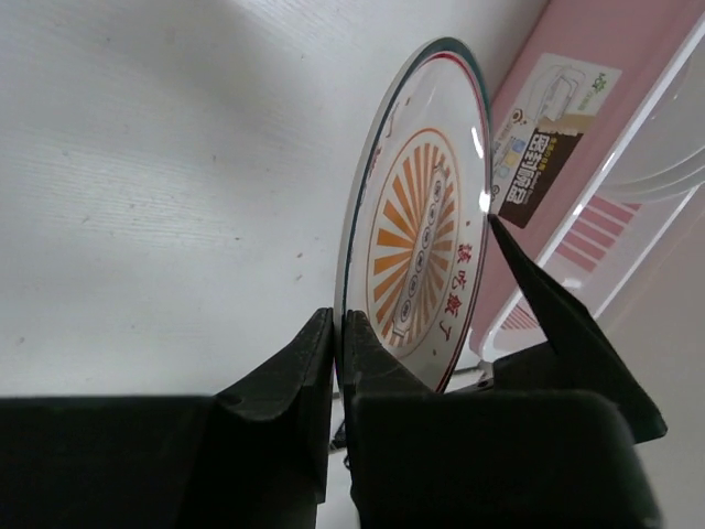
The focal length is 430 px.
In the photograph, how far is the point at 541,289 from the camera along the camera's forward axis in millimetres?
192

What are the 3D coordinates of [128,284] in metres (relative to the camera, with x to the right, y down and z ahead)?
(-0.169, 0.011, 0.319)

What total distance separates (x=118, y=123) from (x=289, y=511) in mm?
261

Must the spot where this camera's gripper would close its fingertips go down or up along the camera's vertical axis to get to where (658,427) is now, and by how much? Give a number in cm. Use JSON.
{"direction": "down", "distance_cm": 3.7}

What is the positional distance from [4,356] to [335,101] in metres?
0.30

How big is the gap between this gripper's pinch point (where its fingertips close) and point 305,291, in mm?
296

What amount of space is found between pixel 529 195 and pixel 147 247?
1.066ft

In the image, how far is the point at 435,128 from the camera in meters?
0.17

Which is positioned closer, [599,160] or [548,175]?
[599,160]

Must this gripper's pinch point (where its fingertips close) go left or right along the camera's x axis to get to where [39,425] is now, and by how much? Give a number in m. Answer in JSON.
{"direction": "left", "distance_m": 0.018}

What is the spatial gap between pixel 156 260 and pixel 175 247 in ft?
0.06

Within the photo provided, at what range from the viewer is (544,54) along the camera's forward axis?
39.9 centimetres

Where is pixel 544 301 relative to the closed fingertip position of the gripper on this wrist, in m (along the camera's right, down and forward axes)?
(0.089, -0.003, 0.040)

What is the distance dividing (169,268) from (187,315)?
0.180ft

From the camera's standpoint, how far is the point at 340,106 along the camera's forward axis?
34.0cm

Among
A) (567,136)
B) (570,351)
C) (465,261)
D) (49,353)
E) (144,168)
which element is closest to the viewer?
(570,351)

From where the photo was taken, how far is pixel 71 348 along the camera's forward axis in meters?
0.32

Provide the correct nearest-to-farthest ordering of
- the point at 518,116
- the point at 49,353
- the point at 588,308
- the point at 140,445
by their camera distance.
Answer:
the point at 140,445, the point at 49,353, the point at 518,116, the point at 588,308

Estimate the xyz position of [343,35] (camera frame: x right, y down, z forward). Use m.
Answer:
(-0.009, -0.168, 0.307)

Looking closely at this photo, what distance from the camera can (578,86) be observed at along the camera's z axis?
37.1cm

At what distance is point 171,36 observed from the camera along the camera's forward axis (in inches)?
9.68

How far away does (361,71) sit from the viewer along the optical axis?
0.33m

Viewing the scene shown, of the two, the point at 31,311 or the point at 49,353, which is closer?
the point at 31,311

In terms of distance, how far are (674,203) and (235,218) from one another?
0.54 meters

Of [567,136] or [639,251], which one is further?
[639,251]

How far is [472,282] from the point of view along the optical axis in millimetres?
263

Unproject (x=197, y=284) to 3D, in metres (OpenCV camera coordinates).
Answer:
(-0.131, 0.012, 0.357)
